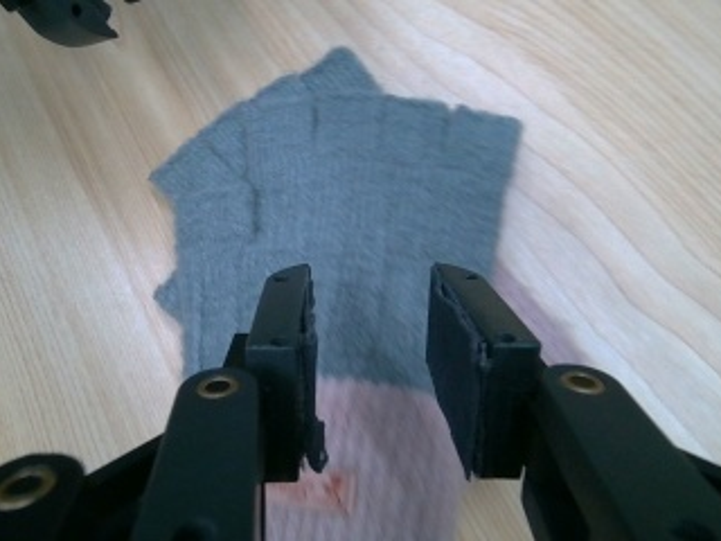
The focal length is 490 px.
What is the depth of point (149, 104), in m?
0.204
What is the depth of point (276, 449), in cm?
7.4
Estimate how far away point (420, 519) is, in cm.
14.9
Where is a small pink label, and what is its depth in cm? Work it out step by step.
Location: (323, 490)
Endpoints: (309, 472), (309, 508)
Apparent size = 508 - 472 = 36 px
Physical size ≈ 1.1 cm
Distance from the camera = focal length · physical size / apparent size = 490 · 1.1 / 36 = 15.0 cm
